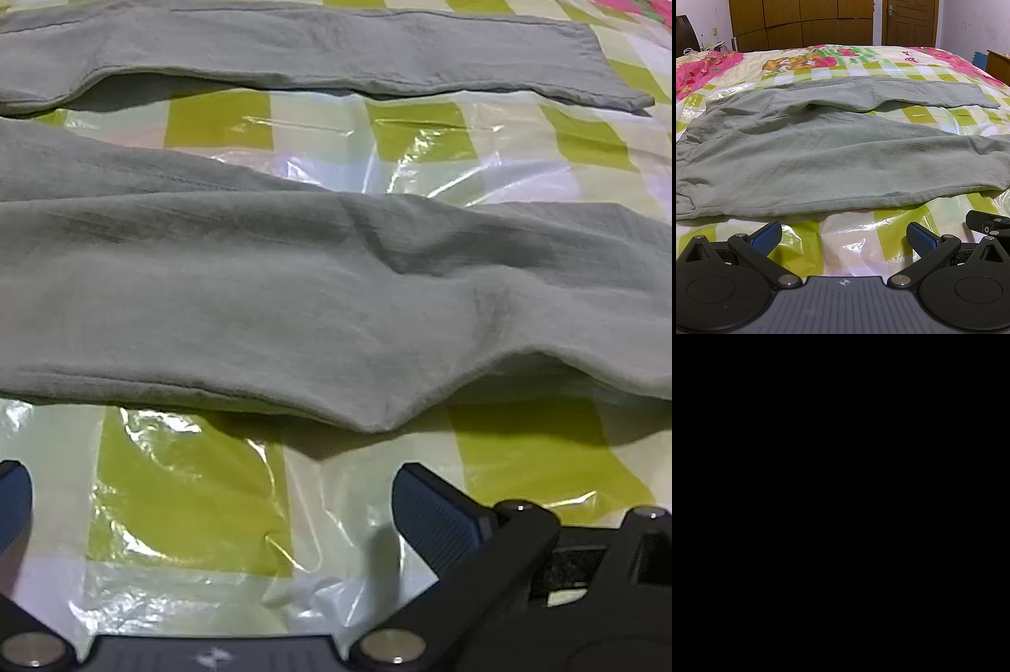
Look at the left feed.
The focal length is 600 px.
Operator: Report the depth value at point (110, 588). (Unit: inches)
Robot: 5.4 in or so.
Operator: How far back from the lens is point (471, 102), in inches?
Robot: That's 13.6 in.
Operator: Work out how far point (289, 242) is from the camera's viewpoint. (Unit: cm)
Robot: Somewhere near 24.6 cm.
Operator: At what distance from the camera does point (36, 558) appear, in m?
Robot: 0.136 m, roughly.
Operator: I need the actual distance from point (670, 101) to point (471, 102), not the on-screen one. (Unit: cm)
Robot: approx 20.9 cm
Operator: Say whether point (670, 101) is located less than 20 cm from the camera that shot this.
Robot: No.
